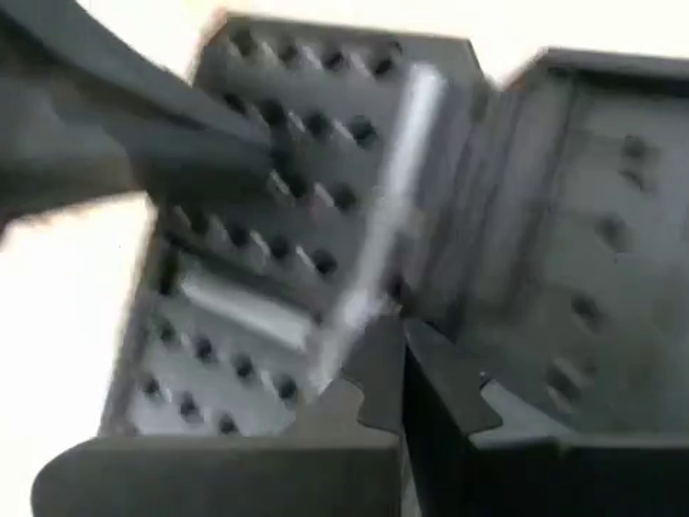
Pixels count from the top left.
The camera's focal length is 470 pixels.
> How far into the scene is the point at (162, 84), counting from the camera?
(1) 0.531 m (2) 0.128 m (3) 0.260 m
2
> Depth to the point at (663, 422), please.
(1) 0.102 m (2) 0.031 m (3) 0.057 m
1
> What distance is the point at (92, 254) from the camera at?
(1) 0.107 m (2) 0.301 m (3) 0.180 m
3
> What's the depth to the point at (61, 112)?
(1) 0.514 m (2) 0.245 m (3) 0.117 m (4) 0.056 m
3
